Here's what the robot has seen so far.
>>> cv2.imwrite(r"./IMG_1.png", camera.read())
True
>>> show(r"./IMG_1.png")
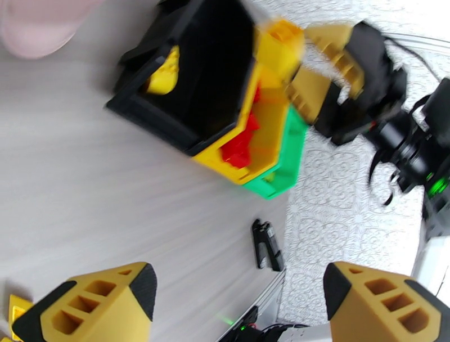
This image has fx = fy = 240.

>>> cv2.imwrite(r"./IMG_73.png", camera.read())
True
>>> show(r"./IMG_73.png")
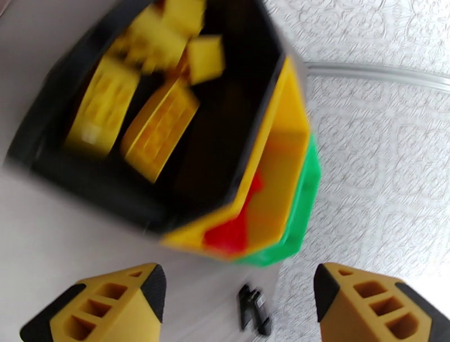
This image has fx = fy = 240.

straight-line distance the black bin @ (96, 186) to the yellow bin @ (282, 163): 21.2 cm
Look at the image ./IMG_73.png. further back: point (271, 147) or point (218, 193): Point (271, 147)
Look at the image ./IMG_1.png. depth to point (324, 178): 65.2 cm
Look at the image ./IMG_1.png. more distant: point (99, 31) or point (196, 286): Point (196, 286)
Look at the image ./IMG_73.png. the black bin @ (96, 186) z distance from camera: 9.9 cm
